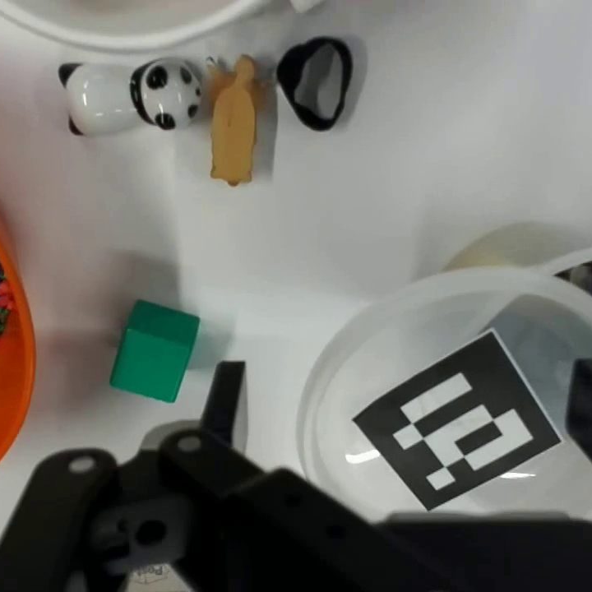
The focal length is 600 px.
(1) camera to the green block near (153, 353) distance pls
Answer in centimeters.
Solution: 24.9 centimeters
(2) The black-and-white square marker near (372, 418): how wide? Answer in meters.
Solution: 0.058 meters
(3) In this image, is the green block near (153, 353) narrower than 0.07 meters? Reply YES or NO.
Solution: YES
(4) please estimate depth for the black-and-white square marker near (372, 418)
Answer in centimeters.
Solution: 21.9 centimeters
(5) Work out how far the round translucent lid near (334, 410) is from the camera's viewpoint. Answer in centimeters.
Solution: 21.9 centimeters
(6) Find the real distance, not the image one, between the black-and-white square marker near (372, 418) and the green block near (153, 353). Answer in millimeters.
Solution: 94 millimeters
